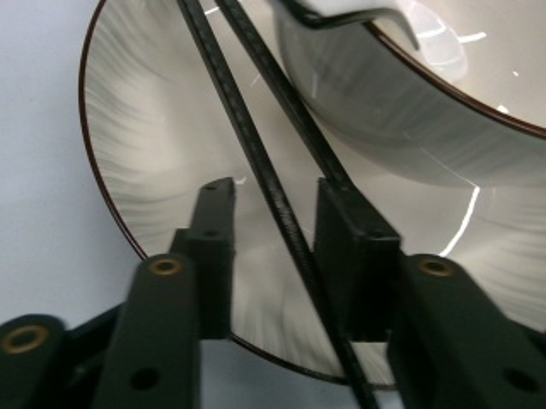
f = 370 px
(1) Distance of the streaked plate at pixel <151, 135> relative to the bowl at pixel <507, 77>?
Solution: Around 0.131 m.
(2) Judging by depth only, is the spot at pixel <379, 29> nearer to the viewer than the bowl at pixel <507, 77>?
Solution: yes
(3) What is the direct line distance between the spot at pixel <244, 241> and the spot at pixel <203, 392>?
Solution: About 0.049 m, straight-line.
